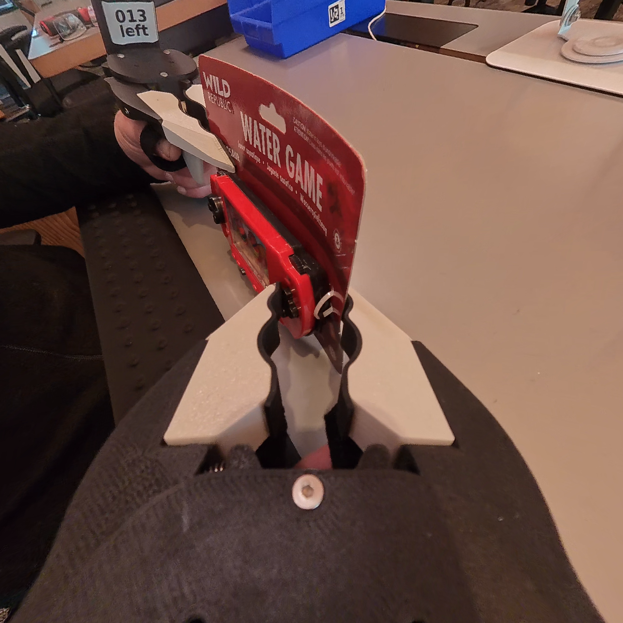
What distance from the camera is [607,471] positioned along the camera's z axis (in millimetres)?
139

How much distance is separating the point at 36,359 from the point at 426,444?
336 millimetres

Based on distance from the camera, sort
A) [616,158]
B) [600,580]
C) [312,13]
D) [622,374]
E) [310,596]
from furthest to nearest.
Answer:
[312,13] → [616,158] → [622,374] → [600,580] → [310,596]

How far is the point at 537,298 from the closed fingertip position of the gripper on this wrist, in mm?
172

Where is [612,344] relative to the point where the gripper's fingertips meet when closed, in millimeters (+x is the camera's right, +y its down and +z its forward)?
(195, 36, 17)

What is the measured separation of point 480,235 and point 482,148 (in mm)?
133

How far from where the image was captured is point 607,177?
238mm

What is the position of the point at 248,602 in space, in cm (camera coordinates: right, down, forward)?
(-0.9, 4.2, 3.8)

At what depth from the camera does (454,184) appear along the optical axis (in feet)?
0.89

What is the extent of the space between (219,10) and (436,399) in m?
1.01

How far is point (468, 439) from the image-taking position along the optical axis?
2.46 inches

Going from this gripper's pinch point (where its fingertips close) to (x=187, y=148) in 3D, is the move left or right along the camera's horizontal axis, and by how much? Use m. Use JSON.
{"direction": "left", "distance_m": 0.101}

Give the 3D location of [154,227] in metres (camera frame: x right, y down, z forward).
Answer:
(-0.177, -0.095, 0.296)

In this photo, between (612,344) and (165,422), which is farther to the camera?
(612,344)

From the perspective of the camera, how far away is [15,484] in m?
0.21

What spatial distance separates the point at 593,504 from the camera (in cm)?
13.4

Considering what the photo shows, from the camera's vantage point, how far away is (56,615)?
1.46 inches

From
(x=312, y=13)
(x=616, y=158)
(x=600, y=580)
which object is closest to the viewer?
(x=600, y=580)

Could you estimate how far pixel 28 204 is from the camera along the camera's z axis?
320mm

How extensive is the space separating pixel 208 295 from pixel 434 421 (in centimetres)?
22.4

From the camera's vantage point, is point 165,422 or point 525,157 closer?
point 165,422

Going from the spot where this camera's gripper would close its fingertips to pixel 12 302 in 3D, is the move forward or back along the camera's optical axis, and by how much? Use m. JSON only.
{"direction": "forward", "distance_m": 0.102}

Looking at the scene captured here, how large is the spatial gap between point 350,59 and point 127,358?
61.2cm

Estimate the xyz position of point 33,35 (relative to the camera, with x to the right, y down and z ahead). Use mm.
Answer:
(-784, -777, 737)

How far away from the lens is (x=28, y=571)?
21.7 cm

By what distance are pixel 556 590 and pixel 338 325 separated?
105 mm

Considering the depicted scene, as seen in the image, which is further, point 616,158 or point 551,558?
point 616,158
